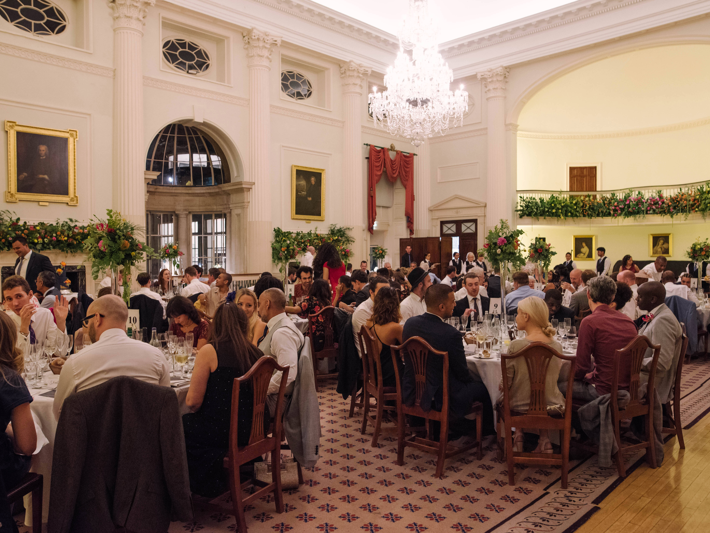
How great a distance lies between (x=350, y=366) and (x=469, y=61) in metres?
13.6

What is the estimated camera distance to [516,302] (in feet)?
20.9

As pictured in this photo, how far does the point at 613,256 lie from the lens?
19.0 m

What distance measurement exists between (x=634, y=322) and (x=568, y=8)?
11.2 m

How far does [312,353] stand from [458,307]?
1968 mm

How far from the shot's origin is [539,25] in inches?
570

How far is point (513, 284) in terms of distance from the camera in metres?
6.83

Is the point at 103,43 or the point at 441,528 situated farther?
the point at 103,43

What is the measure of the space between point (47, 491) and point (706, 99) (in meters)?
20.6

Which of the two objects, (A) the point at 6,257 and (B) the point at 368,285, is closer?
(B) the point at 368,285

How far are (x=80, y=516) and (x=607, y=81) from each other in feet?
61.7

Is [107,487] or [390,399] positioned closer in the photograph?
[107,487]

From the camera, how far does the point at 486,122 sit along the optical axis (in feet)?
52.1

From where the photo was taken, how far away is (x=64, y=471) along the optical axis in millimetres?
2336

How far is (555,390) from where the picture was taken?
148 inches

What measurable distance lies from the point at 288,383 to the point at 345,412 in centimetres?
203

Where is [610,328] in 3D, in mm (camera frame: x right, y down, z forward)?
(1910, 461, 3911)

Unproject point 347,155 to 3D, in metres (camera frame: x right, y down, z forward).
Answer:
(-0.23, -3.22, 15.04)

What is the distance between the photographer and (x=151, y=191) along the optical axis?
13.7m

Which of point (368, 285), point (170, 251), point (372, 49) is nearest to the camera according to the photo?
point (368, 285)

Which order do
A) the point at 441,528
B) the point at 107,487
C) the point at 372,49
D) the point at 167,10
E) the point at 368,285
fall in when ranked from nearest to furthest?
1. the point at 107,487
2. the point at 441,528
3. the point at 368,285
4. the point at 167,10
5. the point at 372,49

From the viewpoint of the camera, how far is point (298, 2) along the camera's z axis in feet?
43.4

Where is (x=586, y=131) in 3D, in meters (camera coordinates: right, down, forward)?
(8.68, -5.05, 19.60)
